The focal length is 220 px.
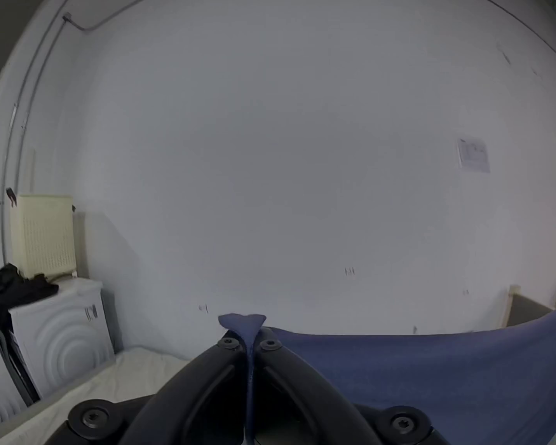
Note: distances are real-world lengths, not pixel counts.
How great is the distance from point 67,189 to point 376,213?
190.8cm

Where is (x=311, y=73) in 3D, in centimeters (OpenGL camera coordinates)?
(16.4, 66.2, -84.4)

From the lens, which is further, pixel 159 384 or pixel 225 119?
pixel 225 119

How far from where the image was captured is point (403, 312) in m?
0.82

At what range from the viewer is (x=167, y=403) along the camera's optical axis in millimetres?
44

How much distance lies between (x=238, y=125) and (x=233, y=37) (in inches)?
21.47

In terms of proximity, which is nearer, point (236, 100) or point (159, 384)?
point (159, 384)

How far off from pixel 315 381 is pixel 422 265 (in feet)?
3.17

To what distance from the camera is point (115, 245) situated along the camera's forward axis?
3.305 feet

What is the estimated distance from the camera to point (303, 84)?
2.791ft

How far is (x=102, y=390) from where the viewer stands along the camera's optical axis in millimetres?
496

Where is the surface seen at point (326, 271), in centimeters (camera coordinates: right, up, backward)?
(19.8, -19.5, -85.9)

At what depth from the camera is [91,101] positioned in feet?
3.39

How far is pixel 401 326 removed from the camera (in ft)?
2.68

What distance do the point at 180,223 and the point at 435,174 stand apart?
3.790 feet

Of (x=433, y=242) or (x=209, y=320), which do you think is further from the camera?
(x=209, y=320)

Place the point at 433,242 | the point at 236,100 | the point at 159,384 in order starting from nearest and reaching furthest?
1. the point at 159,384
2. the point at 433,242
3. the point at 236,100

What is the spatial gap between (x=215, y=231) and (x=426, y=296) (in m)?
0.97

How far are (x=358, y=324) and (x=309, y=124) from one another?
33.75 inches

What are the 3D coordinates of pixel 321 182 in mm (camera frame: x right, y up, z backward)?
(173, 156, -856)

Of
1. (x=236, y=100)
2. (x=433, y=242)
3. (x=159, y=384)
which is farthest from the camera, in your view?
(x=236, y=100)

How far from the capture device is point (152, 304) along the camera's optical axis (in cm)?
97.4

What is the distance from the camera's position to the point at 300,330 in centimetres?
87.2
